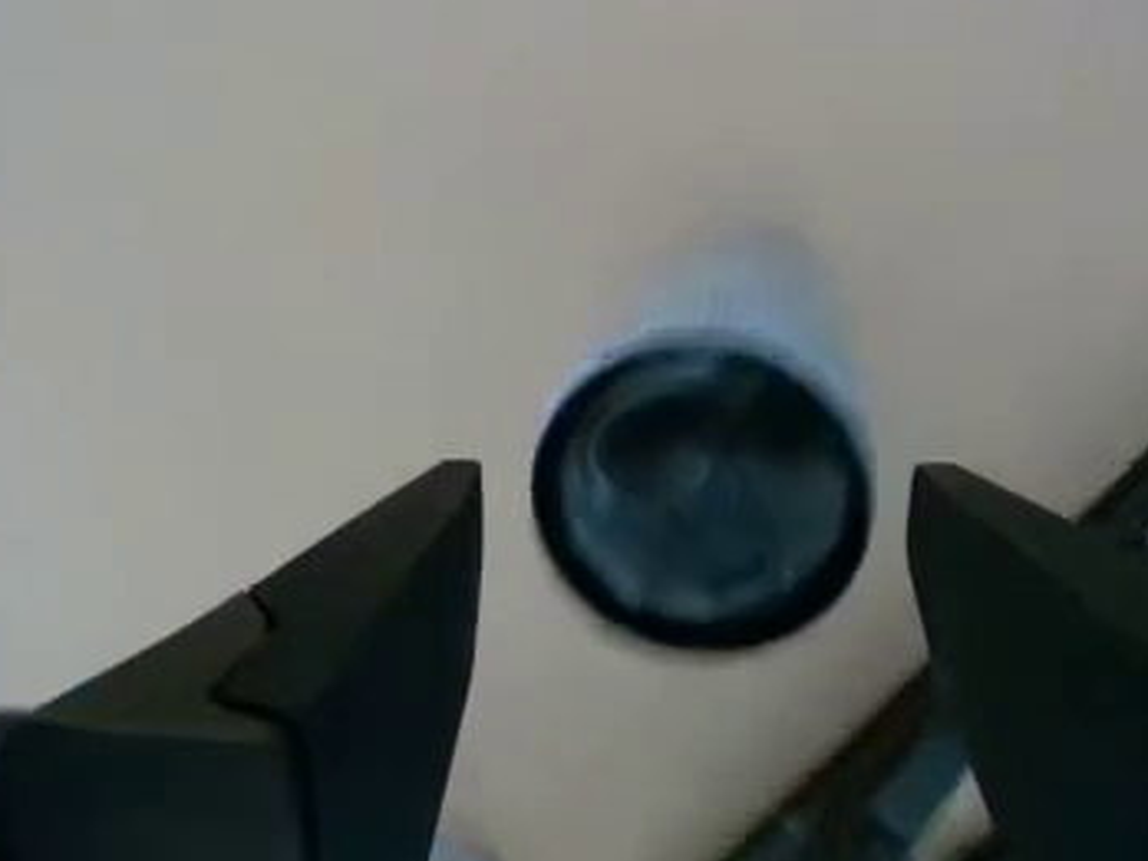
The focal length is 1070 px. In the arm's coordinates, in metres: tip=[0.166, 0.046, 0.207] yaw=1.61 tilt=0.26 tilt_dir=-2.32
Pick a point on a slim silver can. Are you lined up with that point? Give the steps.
Slim silver can: pixel (707, 483)
Going straight down, the gripper lands at: (738, 394)
Gap right in the image ≈ -0.004 m
Gap up in the image ≈ -0.014 m
Image right, in the arm's axes = (cos(yaw), sin(yaw)) = (cos(1.61), sin(1.61)) = (-0.039, 0.999)
Image up, in the arm's axes = (-sin(yaw), cos(yaw)) = (-0.999, -0.039)
Move = gap right × image right + gap up × image up = -0.004 × (-0.039, 0.999) + (-0.014) × (-0.999, -0.039) = (0.014, -0.003) m
New position = tip + move = (0.166, 0.046) + (0.014, -0.003) = (0.180, 0.043) m
Distance to move = √(0.014² + (-0.003)²) = 0.014 m
Lined up (within 0.02 m)? 0.014 < 0.02, so yes
